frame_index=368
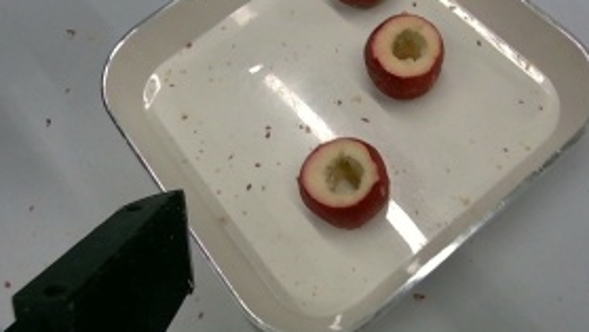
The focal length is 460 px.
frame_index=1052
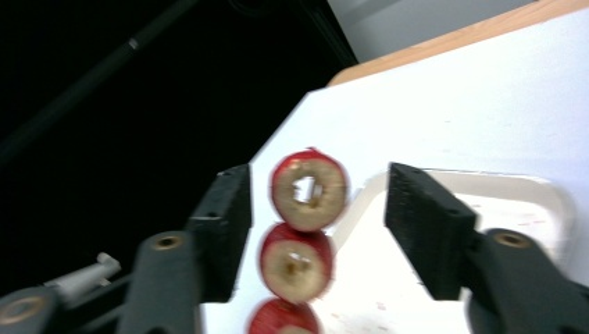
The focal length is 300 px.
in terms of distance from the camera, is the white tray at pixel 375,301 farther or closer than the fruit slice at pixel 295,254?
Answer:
Farther
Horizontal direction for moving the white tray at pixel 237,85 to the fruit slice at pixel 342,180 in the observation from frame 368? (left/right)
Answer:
Right
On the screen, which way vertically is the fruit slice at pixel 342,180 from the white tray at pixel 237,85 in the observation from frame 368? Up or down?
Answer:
Down
